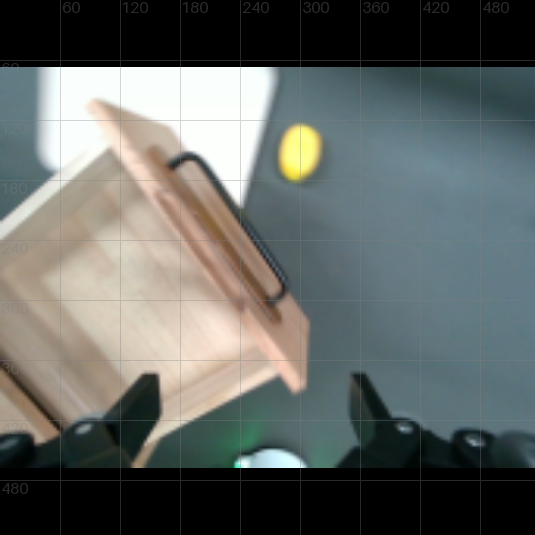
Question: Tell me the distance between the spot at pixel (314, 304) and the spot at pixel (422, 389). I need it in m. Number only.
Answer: 0.28

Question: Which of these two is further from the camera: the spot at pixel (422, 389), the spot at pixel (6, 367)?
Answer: spot at pixel (422, 389)

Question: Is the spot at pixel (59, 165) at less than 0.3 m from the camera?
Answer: no

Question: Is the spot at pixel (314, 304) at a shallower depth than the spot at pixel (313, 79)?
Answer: no

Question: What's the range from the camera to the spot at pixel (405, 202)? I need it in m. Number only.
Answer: 0.53

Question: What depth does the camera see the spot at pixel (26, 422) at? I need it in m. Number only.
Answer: 0.35

